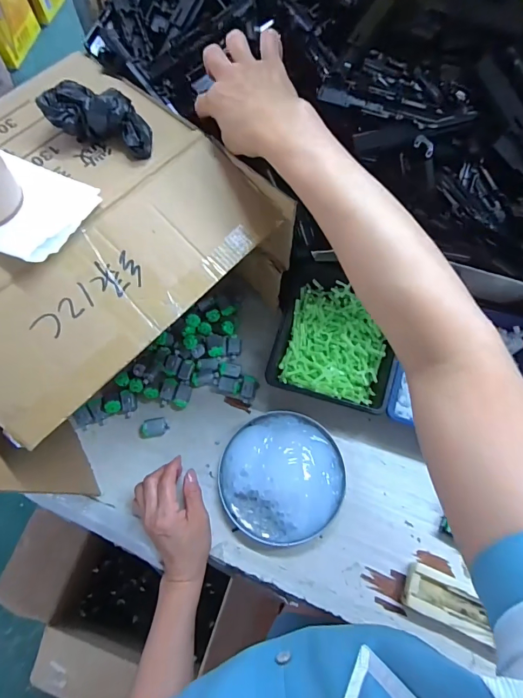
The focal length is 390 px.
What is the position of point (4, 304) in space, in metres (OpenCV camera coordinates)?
(-0.200, -0.035, 0.302)

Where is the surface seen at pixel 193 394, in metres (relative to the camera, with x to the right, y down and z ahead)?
(-0.089, 0.059, 0.507)

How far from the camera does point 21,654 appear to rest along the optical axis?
97.2 cm

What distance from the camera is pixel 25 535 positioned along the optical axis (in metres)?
0.745

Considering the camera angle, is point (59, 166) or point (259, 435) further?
point (259, 435)

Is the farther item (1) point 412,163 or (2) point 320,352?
(2) point 320,352

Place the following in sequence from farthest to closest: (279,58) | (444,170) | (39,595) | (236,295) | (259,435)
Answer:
1. (39,595)
2. (236,295)
3. (259,435)
4. (444,170)
5. (279,58)

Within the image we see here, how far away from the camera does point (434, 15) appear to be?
0.399 m

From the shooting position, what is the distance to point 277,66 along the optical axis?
325mm

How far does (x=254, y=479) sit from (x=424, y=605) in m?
0.212

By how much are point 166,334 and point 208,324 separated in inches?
2.25

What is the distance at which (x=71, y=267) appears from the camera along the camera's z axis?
316 mm

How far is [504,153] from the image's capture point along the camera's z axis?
39.3cm

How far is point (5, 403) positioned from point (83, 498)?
21.1 cm

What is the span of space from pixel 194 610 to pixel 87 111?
0.481 metres

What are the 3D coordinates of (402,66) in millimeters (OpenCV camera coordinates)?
(141, -282, 387)

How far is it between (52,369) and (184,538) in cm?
22.1

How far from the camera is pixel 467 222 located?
40.1cm

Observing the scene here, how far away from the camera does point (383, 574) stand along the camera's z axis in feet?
1.404

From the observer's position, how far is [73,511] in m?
0.465

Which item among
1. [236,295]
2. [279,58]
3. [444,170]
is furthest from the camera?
[236,295]

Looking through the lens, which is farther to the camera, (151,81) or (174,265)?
(151,81)

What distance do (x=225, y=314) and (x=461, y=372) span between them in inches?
13.64
